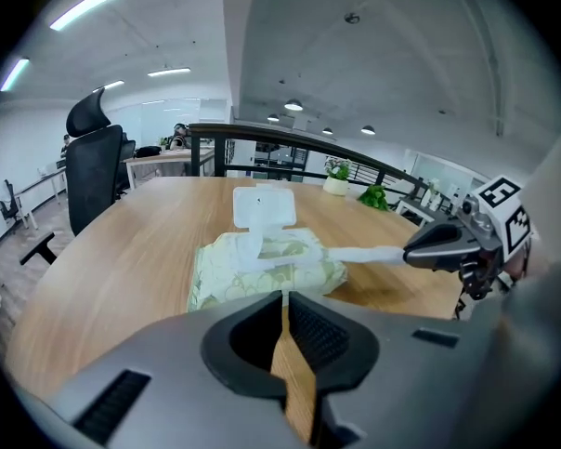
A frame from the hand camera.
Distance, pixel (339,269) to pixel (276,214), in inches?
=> 4.4in
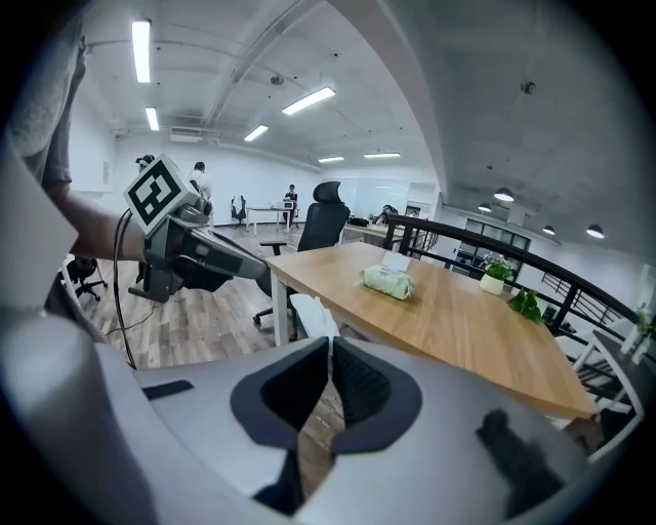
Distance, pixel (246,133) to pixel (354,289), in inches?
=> 236.6in
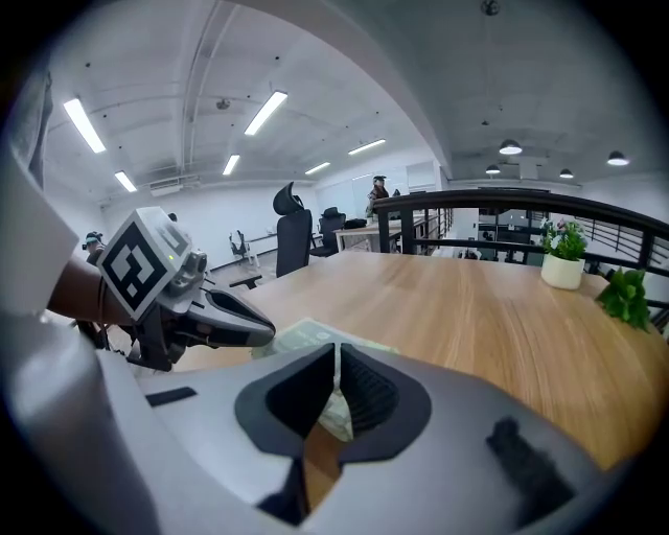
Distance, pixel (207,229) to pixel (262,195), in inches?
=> 88.0in
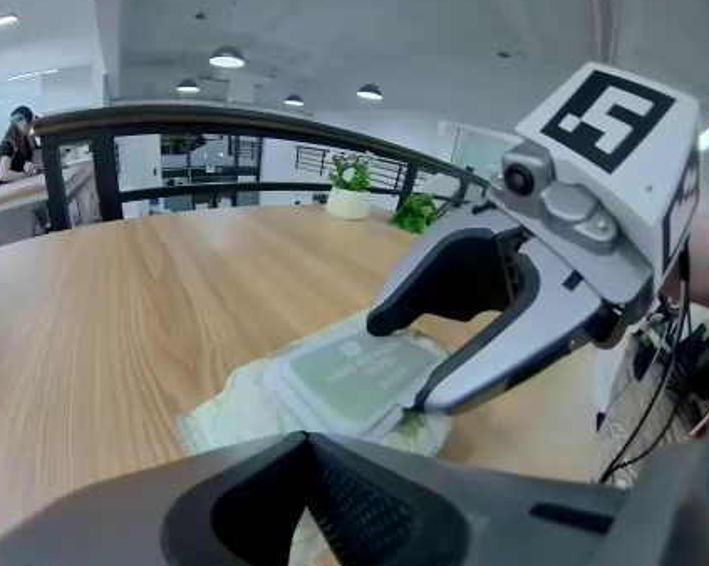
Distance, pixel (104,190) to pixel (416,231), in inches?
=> 34.4in
